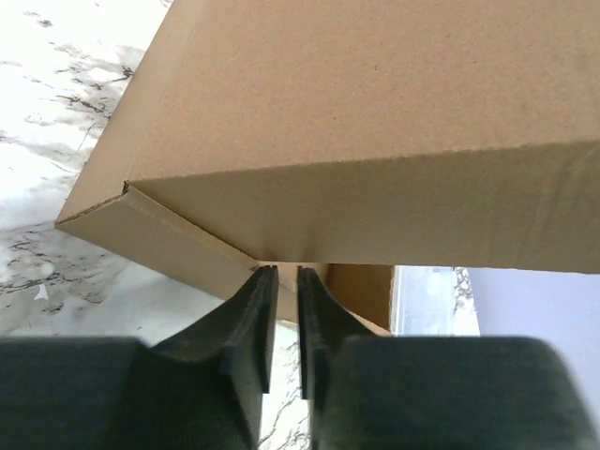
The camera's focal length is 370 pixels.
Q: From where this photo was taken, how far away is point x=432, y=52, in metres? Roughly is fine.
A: 0.09
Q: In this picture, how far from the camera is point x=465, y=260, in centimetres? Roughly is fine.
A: 11
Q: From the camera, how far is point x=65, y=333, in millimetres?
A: 146
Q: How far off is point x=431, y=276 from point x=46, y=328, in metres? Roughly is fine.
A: 0.32
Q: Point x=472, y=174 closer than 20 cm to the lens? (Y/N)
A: Y
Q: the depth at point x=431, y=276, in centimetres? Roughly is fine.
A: 37
